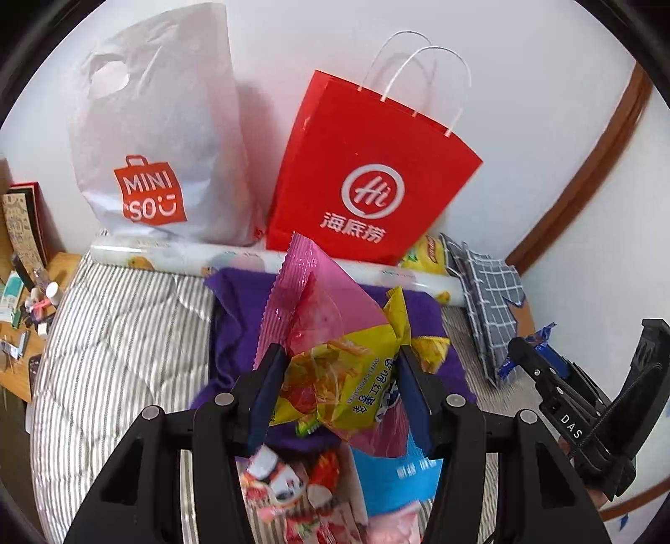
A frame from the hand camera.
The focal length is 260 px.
is pixel 282,134 more distant from the lens than pixel 514,185
No
Work out how far pixel 390,363 is from pixel 239,285. Measure in centimeters. Leave out the unit.
25.5
In this photo, does pixel 539,139 lie less than 80 cm from the point the shot was taken from?
Yes
Could you estimate how far pixel 311,119 is from the camera (centimeters)? Leave out the unit.
23.8
